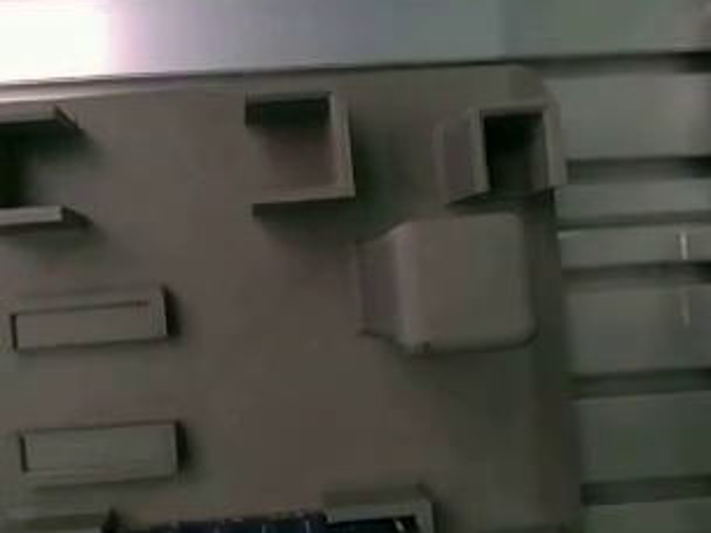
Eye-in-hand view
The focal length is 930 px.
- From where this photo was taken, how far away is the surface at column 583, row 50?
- It's 35.3 cm away.
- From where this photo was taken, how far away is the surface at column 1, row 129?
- It's 29.7 cm away.
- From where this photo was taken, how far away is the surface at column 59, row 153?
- It's 32.3 cm away.
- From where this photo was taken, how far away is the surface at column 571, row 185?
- It's 35.3 cm away.
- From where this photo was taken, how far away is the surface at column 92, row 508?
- It's 32.1 cm away.
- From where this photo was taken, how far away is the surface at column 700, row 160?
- It's 36.0 cm away.
